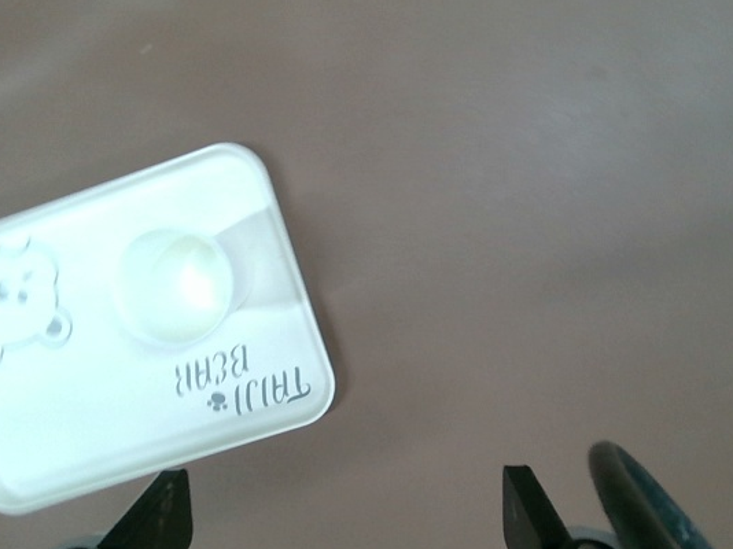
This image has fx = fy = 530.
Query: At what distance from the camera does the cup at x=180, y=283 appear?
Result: 411 mm
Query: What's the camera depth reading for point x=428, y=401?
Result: 405 mm
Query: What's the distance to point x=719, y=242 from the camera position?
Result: 379 mm
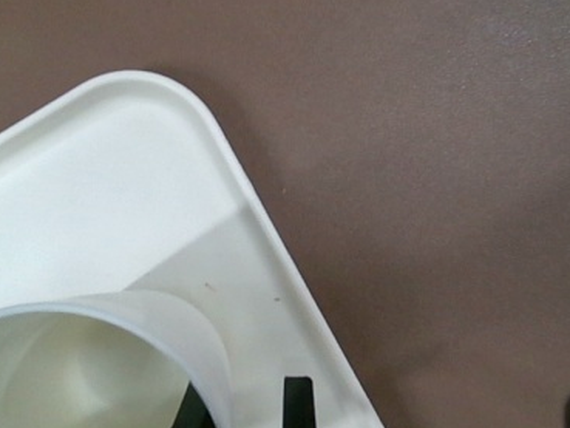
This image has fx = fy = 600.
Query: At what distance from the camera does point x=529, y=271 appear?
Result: 195 mm
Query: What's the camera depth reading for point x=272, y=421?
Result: 204 mm
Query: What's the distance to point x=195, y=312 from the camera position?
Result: 200 mm
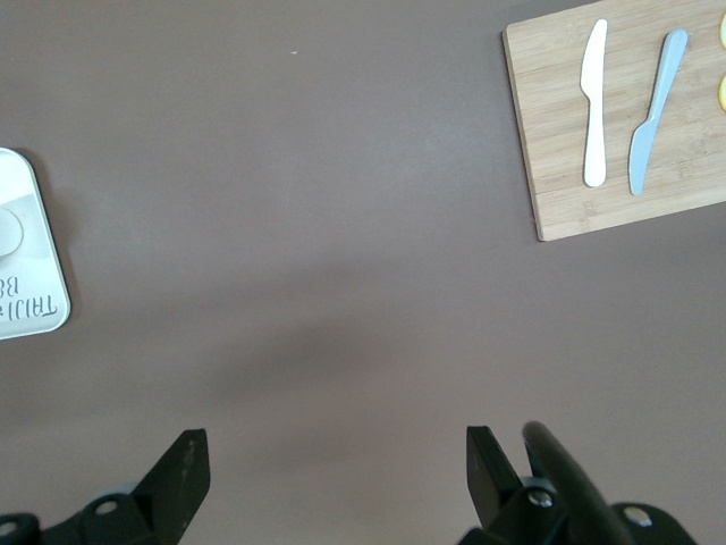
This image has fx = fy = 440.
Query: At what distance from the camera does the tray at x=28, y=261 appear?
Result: 525 mm
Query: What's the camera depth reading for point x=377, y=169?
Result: 503 mm
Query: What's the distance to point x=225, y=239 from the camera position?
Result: 518 mm
